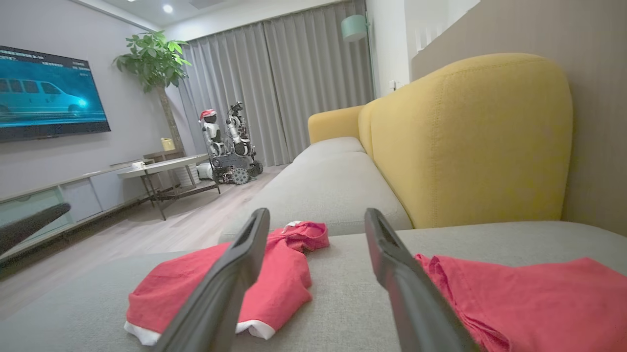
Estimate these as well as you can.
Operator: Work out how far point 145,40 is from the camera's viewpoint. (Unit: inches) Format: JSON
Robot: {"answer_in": 111.1}
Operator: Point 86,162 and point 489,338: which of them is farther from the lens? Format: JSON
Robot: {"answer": "point 86,162"}
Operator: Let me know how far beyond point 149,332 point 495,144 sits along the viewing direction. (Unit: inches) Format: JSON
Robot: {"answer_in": 8.2}
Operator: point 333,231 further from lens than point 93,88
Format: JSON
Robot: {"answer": false}
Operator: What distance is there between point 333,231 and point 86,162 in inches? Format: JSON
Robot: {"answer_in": 112.0}
